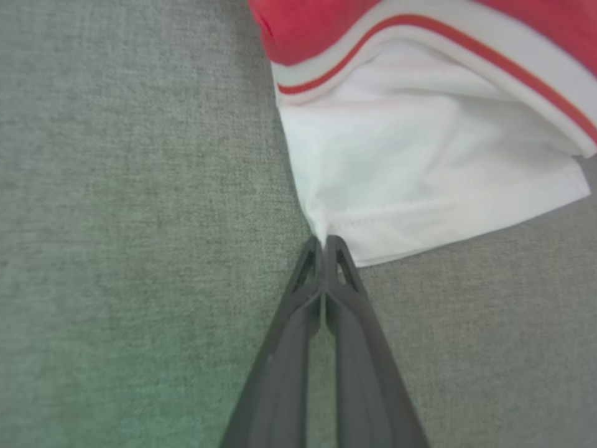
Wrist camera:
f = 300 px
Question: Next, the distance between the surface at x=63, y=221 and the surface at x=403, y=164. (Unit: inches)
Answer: 4.4 inches

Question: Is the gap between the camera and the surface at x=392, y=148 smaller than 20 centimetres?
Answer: Yes

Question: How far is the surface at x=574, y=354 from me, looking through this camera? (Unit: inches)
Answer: 4.7 inches

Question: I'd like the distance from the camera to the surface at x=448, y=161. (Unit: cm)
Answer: 11.7 centimetres

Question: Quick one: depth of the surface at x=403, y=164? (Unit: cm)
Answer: 11.1 centimetres

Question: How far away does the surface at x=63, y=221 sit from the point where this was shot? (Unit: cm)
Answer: 9.0 centimetres

